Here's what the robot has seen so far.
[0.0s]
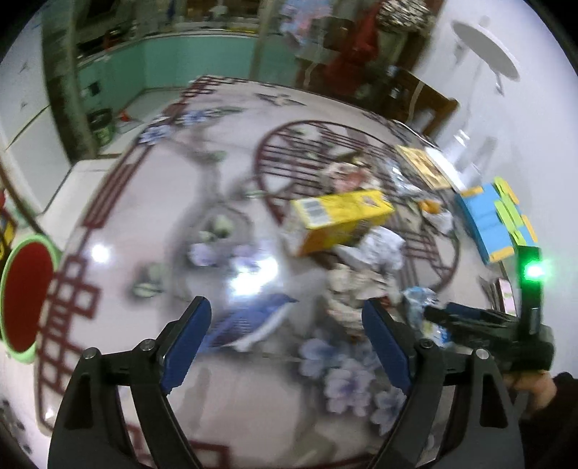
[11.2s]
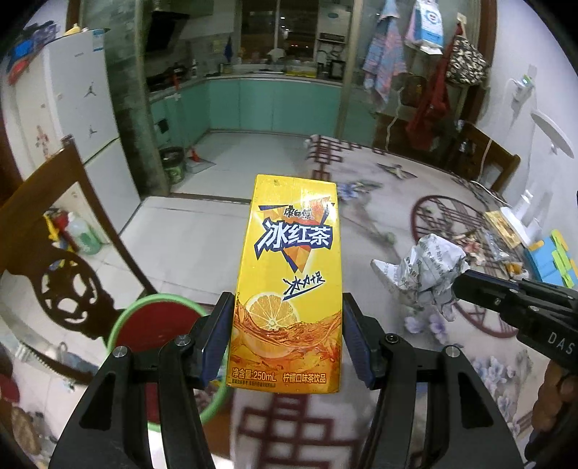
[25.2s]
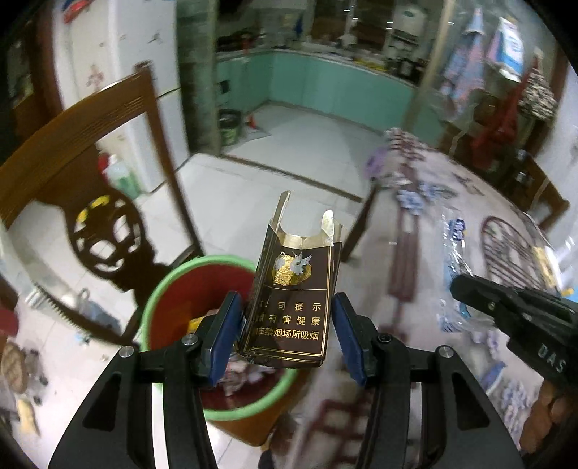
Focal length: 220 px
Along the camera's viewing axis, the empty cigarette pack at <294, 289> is 0.12 meters out.
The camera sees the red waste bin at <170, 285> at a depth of 0.32 meters.
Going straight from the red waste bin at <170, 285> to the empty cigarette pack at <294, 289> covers 0.28 meters.
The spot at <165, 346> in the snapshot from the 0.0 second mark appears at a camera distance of 0.07 meters.
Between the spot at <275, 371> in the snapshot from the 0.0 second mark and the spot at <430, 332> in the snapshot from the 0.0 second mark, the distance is 0.20 meters.
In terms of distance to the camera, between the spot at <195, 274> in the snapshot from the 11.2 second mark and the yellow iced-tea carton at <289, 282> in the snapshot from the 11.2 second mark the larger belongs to the spot at <195, 274> in the snapshot from the 11.2 second mark.
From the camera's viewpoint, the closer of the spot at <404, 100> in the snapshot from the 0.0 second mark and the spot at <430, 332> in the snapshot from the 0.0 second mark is the spot at <430, 332> in the snapshot from the 0.0 second mark.
